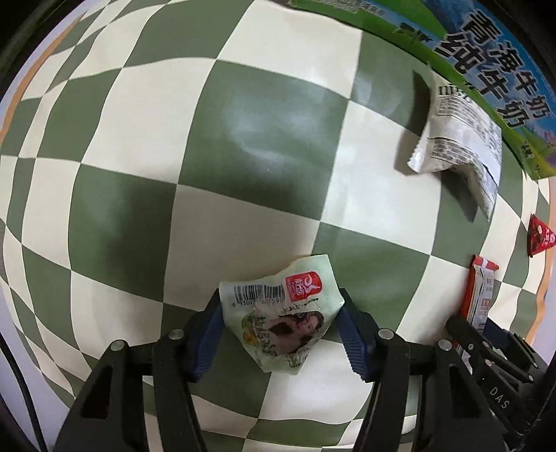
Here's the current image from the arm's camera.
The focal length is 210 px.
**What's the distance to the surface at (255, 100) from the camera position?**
Roughly 9.1 cm from the viewpoint.

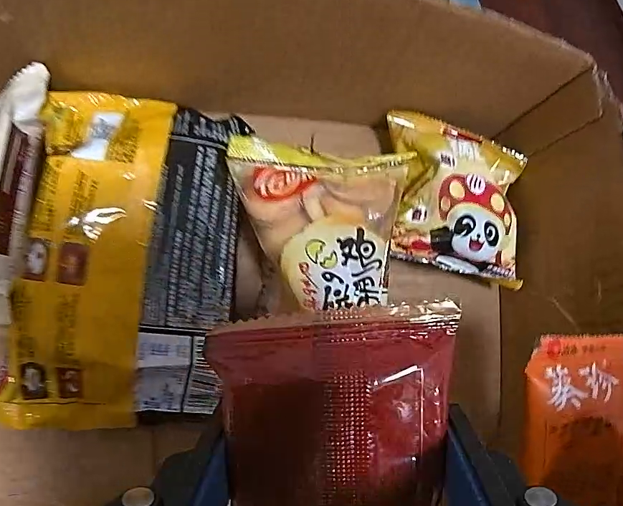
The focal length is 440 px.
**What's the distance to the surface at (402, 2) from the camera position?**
Roughly 15.7 cm from the viewpoint.

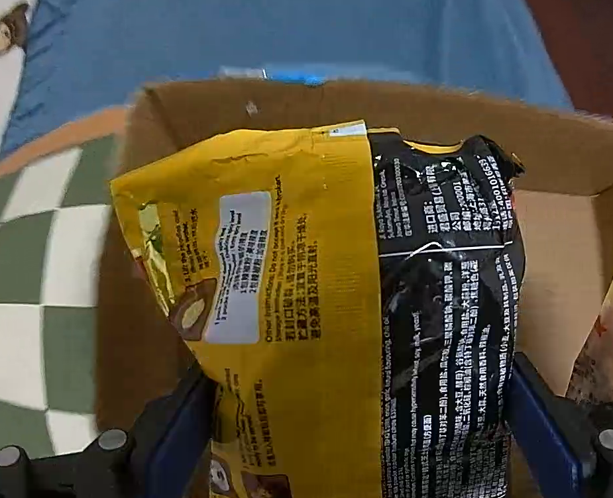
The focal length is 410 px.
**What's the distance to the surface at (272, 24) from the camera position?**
Roughly 69.6 cm from the viewpoint.

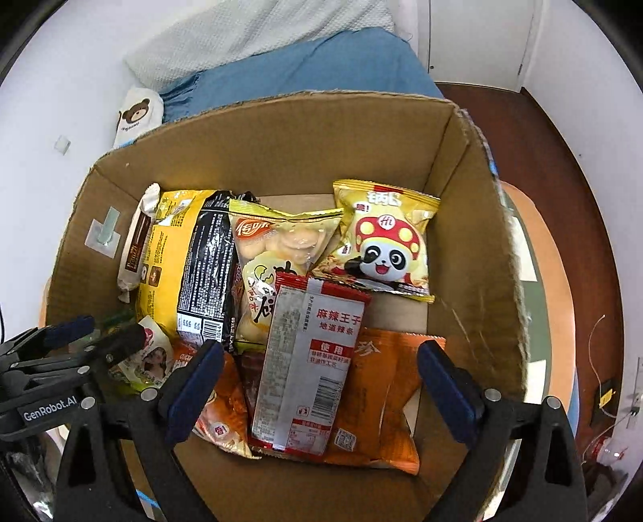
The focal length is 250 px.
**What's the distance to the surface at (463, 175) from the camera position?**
Roughly 12.4 cm from the viewpoint.

